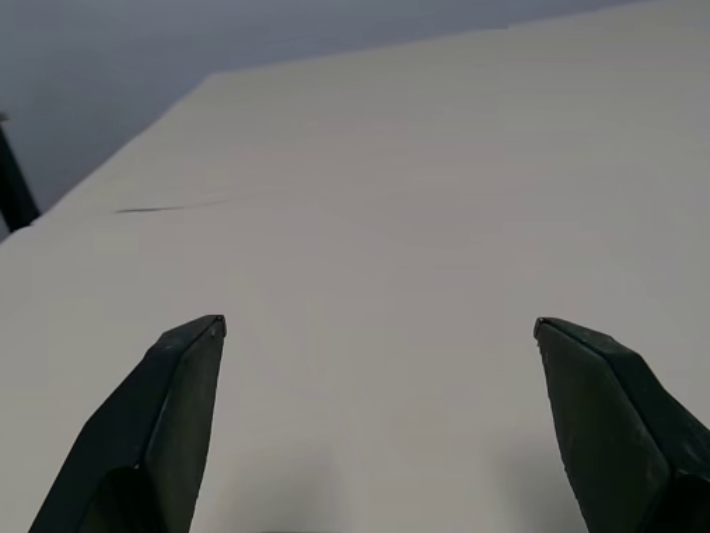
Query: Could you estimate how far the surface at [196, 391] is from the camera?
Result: 9.7 cm
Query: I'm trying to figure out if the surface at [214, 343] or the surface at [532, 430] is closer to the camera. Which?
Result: the surface at [214, 343]
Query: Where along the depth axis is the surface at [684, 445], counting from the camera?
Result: 7.8 cm
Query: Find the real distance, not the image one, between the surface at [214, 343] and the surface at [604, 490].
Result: 7.5 cm
